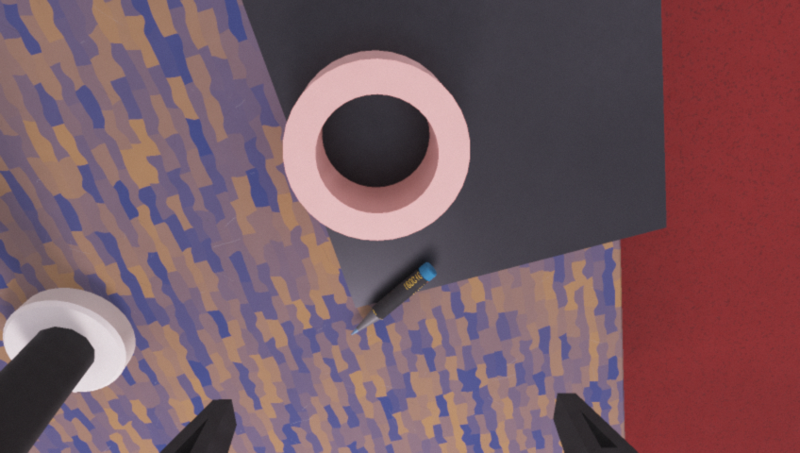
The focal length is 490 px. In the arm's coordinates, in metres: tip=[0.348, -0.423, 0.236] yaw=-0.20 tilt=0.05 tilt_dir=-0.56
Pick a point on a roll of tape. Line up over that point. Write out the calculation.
Roll of tape: pixel (378, 203)
Spot straight below the gripper: (376, 136)
Gap right in the image ≈ 0.000 m
Gap up in the image ≈ -0.038 m
Image right, in the arm's axes = (cos(yaw), sin(yaw)) = (cos(-0.20), sin(-0.20)) = (0.980, -0.199)
Image up, in the arm's axes = (-sin(yaw), cos(yaw)) = (0.199, 0.980)
Move = gap right × image right + gap up × image up = 0.000 × (0.980, -0.199) + (-0.038) × (0.199, 0.980) = (-0.008, -0.037) m
Goal = tip + move = (0.348, -0.423) + (-0.008, -0.037) = (0.340, -0.460) m
Length of the move = √((-0.008)² + (-0.037)²) = 0.038 m
Lined up before moving (within 0.02 m)? 0.038 ≥ 0.02, so no
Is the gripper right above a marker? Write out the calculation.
Marker: pixel (398, 295)
Spot straight below the gripper: (376, 136)
Gap right in the image ≈ 0.013 m
Gap up in the image ≈ -0.125 m
Image right, in the arm's axes = (cos(yaw), sin(yaw)) = (cos(-0.20), sin(-0.20)) = (0.980, -0.199)
Image up, in the arm's axes = (-sin(yaw), cos(yaw)) = (0.199, 0.980)
Move = gap right × image right + gap up × image up = 0.013 × (0.980, -0.199) + (-0.125) × (0.199, 0.980) = (-0.012, -0.125) m
Goal = tip + move = (0.348, -0.423) + (-0.012, -0.125) = (0.336, -0.548) m
Length of the move = √((-0.012)² + (-0.125)²) = 0.126 m
Lined up (within 0.02 m)? 0.126 ≥ 0.02, so no
